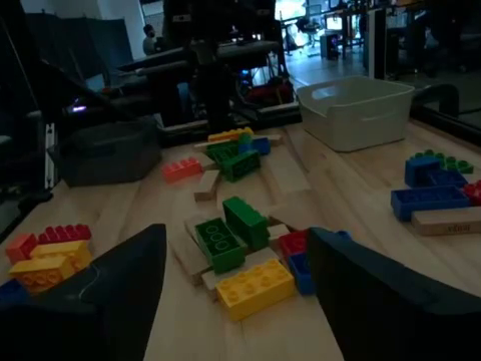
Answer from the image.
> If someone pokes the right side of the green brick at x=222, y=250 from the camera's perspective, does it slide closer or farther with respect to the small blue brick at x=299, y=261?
Farther
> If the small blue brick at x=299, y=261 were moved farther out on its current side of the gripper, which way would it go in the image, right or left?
Right
